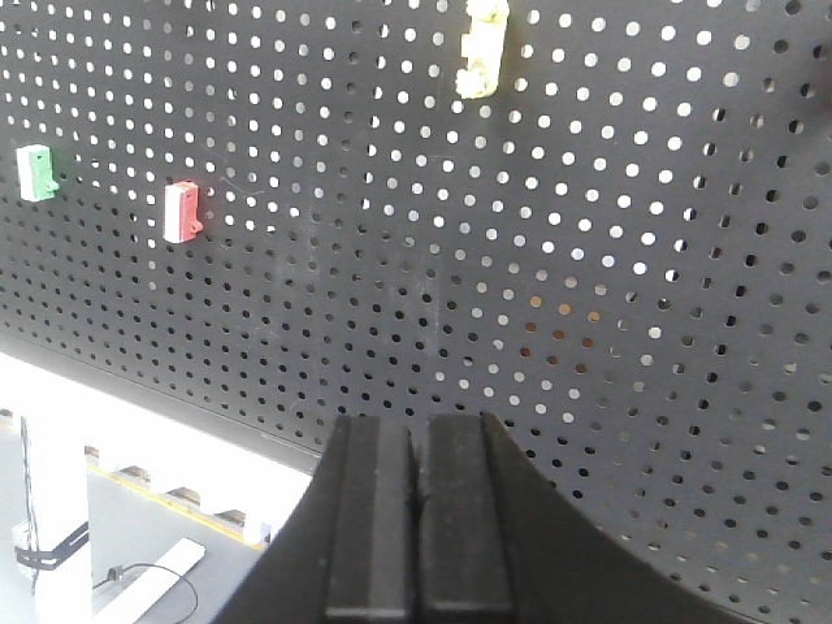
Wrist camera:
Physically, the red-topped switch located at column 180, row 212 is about 0.040 m in length.
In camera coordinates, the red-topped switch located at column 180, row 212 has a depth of 0.410 m.
